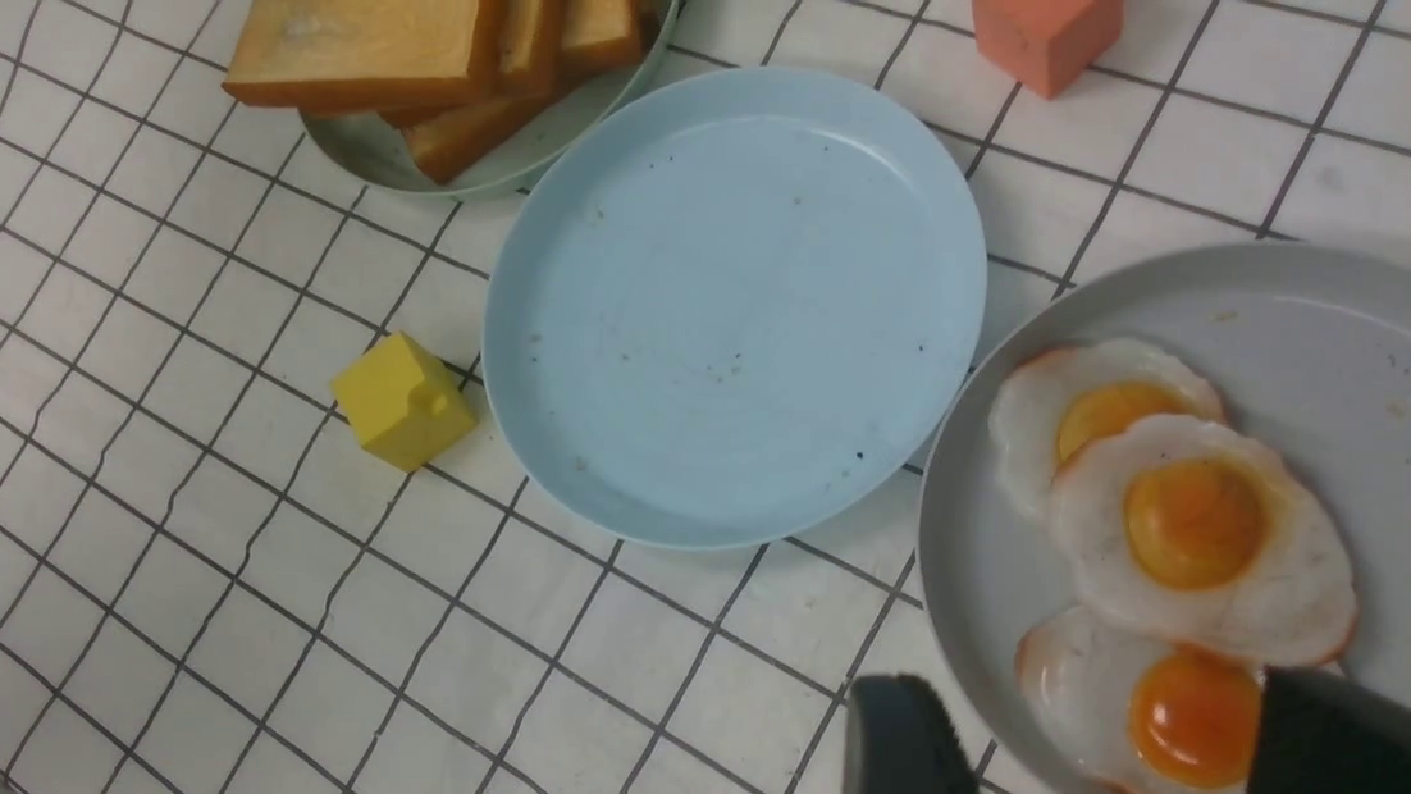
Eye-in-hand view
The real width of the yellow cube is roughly 44 mm.
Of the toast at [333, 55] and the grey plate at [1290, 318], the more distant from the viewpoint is the toast.
